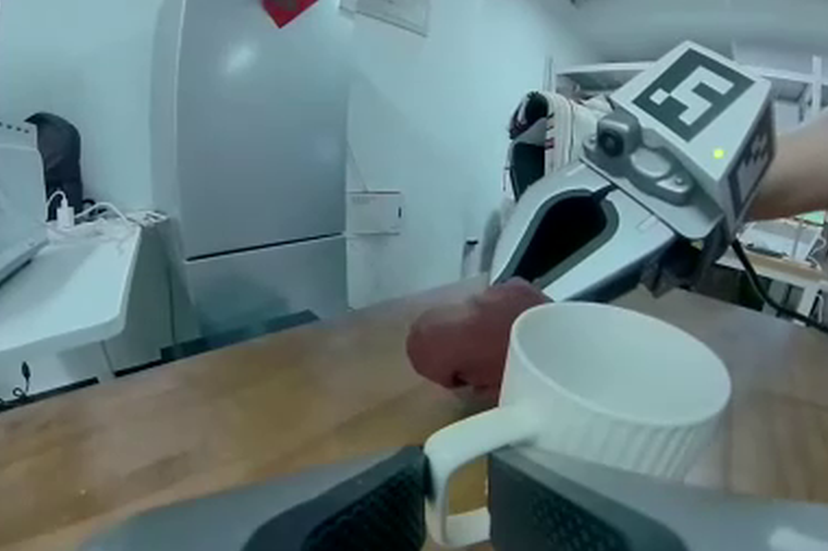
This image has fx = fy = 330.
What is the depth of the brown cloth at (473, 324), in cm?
17.5
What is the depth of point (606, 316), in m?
0.143
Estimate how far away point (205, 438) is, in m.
0.177
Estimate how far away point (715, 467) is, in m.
0.174
